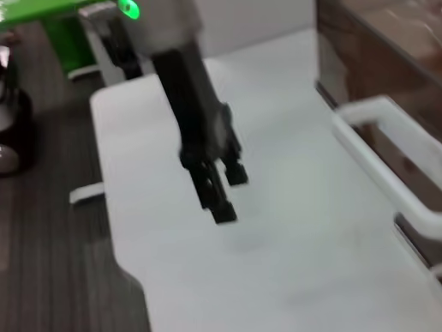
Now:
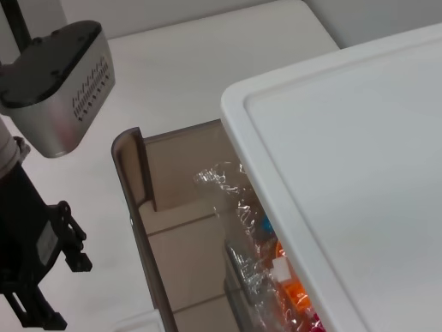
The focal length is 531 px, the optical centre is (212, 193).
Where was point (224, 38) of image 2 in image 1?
hidden
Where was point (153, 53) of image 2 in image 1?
[286, 53]
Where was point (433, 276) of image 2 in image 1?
out of view
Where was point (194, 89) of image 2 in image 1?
hidden
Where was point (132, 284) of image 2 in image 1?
[295, 227]
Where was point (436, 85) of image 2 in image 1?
out of view
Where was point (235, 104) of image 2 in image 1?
out of view
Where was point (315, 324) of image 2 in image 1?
out of view
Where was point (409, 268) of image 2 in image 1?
out of view
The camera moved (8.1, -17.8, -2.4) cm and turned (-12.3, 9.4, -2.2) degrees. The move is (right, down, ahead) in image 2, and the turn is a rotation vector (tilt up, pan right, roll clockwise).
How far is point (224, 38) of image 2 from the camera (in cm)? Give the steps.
Match in image 1: hidden, so can't triangulate
Depth ≈ 80.2 cm
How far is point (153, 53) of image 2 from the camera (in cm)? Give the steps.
Match in image 1: (286, 53)
Lens distortion: small
With the camera's turn undone = (286, 53) rotated by (12.3, -9.4, 2.2) degrees = (209, -75)
Shift in y = -75 - 53 = -128 px
Pixels from centre = -75 - 193 = -268 px
Depth = (focal length × move down - pixels from centre × move ahead) / shift = (531 × (-17.8) - (-268) × (-2.4)) / (-128) = (-9451.8 - 643.2) / (-128) = -10095 / (-128) = 78.9 cm
